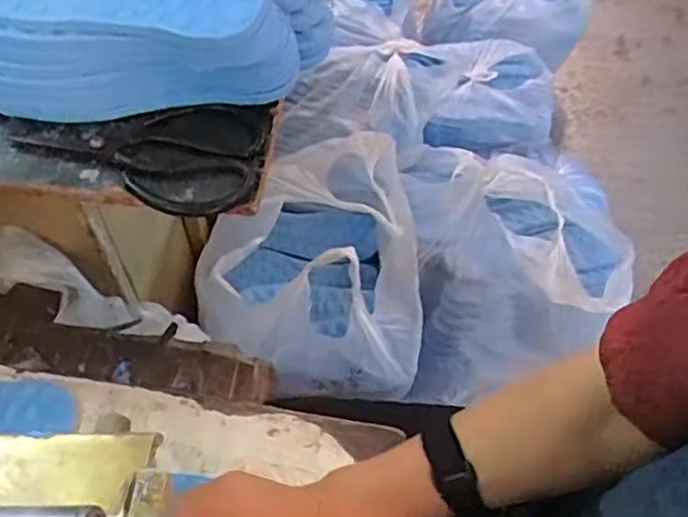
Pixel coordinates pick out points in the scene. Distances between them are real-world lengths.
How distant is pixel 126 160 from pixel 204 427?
0.22 m

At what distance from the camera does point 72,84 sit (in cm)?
47.9

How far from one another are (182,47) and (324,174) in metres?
0.50

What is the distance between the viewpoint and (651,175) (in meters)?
1.59

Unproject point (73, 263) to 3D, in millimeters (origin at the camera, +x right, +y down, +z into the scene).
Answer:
(-280, 6, 691)

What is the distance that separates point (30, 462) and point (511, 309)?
66.9cm

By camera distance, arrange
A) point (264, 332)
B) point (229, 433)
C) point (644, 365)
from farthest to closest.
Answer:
1. point (264, 332)
2. point (229, 433)
3. point (644, 365)

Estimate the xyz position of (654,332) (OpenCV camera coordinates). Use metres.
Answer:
(0.161, 0.039, 0.355)

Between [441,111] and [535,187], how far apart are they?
414mm

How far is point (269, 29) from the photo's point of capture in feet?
1.52

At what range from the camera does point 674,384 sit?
34.2 cm

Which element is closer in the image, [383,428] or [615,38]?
[383,428]

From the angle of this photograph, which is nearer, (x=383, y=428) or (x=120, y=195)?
(x=120, y=195)

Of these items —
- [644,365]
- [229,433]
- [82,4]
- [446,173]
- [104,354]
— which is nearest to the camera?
[644,365]

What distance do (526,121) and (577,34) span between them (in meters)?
0.47

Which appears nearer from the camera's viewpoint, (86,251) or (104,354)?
(104,354)

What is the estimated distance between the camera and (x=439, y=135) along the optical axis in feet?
4.54

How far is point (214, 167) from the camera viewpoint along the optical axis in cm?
47.7

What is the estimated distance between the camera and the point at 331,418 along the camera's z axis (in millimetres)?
559

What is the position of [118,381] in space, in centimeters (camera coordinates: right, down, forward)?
(-19.7, 10.8, 58.4)

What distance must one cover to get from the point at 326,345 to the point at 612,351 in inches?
17.99

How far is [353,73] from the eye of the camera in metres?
1.10

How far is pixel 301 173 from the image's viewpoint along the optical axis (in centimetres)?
93.0
